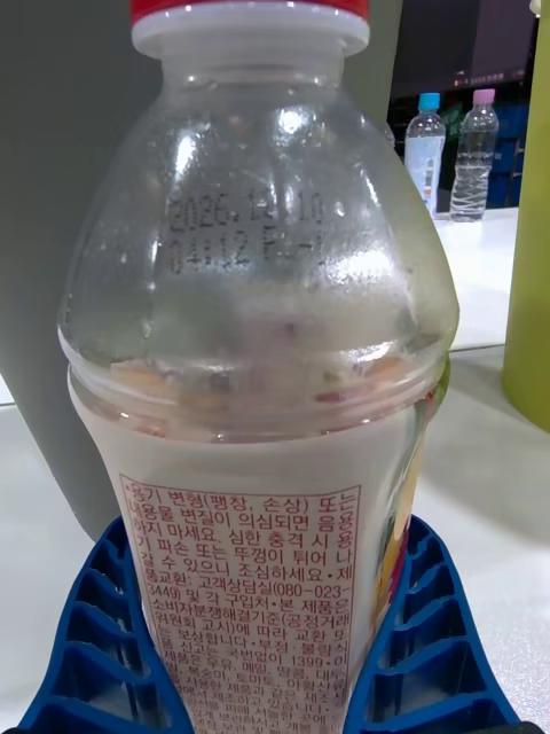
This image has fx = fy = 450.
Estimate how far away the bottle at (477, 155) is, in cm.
74.6
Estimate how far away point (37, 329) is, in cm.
14.3
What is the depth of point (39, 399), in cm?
16.6
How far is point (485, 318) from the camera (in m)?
0.410
